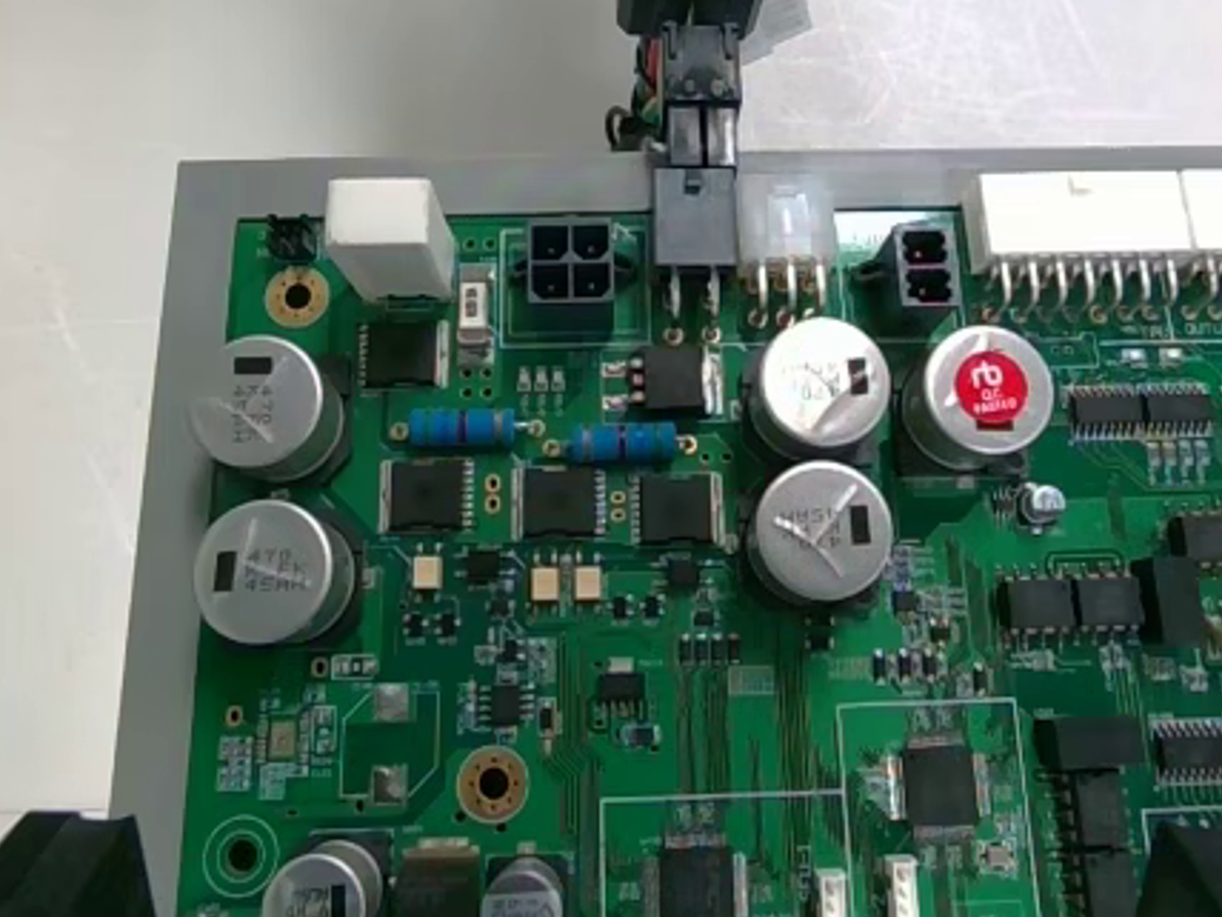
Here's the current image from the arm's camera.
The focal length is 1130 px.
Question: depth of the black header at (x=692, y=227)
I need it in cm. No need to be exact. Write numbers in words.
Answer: Eighteen centimetres

